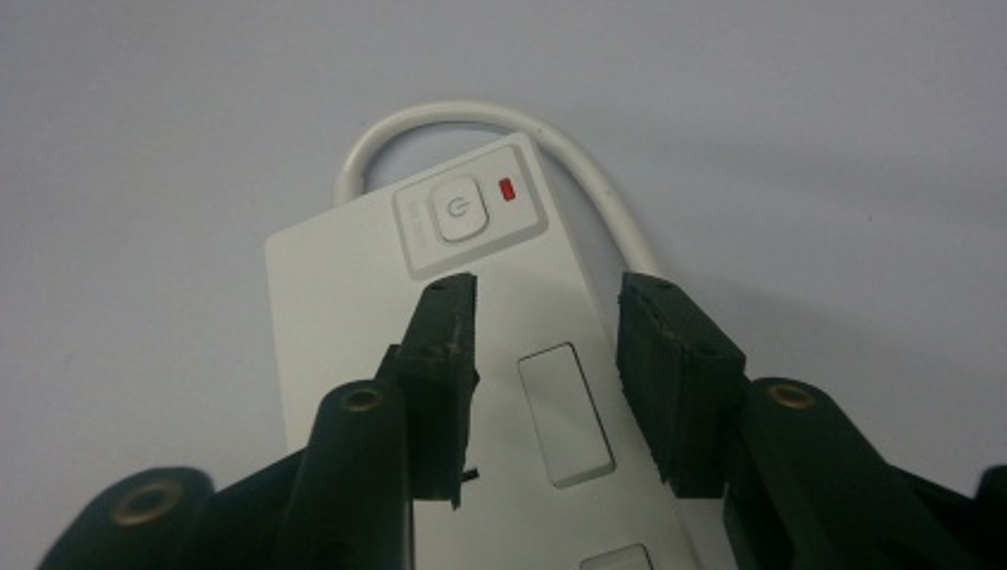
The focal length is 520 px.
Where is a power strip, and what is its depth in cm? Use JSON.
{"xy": [568, 504], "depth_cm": 10.7}
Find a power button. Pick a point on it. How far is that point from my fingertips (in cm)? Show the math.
Where the fingertips would meet: pixel (543, 314), depth ≈ 11.2 cm
Power button: pixel (457, 200), depth ≈ 13.6 cm
Ahead = object depth - fingertip depth = 13.6 - 11.2 = 2.4 cm
Right of the fingertips ≈ -2.1 cm
Down from the fingertips ≈ -2.9 cm
Total distance = sqrt(ahead^2 + right^2 + down^2) = sqrt(2.4^2 + (-2.1)^2 + (-2.9)^2) = 4.3 cm
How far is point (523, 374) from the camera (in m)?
0.118
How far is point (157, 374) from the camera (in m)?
0.176
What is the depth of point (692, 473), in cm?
7.5
